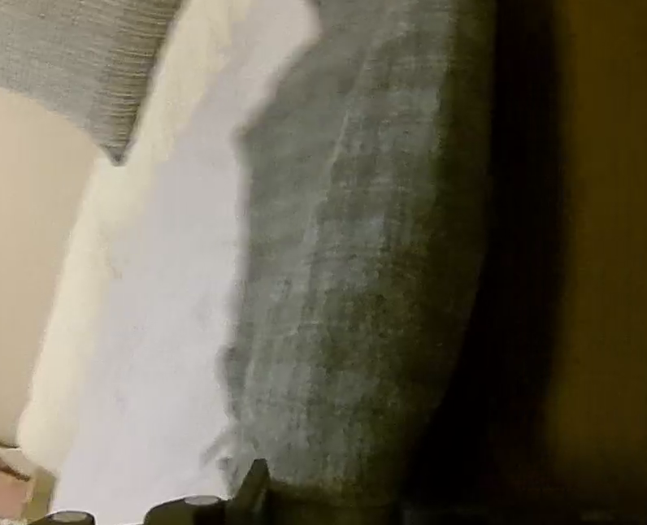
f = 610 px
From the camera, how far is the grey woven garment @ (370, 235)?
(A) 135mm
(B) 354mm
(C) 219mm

A

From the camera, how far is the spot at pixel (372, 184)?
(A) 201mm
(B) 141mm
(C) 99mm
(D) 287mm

B

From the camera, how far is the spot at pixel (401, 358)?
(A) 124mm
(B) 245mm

A

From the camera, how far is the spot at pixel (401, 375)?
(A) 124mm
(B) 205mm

A

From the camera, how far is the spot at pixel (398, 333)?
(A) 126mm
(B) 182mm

A

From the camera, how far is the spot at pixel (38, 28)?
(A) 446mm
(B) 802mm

B

